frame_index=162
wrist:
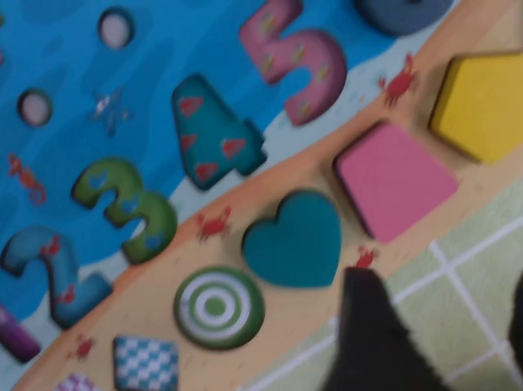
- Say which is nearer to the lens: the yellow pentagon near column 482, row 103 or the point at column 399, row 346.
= point at column 399, row 346
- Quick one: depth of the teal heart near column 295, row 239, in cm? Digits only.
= 18.0
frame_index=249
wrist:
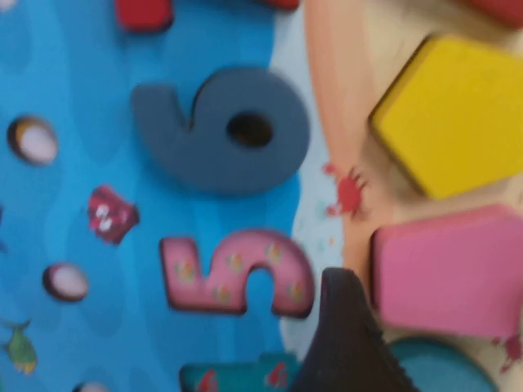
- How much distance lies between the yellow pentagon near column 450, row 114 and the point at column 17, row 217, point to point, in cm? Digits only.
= 10.9
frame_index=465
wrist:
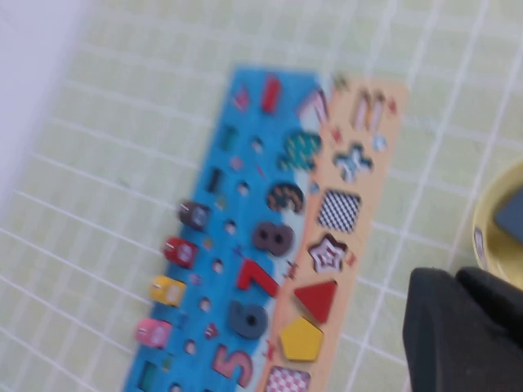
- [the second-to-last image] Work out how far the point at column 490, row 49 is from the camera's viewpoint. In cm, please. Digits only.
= 10.3
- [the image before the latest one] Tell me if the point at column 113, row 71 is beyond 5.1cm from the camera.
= yes
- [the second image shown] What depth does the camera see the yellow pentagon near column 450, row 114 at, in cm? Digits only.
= 10.8
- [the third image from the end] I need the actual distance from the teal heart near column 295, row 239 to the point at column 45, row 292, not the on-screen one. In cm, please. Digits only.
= 10.0
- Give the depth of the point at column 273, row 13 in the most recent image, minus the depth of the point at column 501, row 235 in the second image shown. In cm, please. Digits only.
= 42.9
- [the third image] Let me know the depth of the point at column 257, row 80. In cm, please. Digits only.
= 52.2
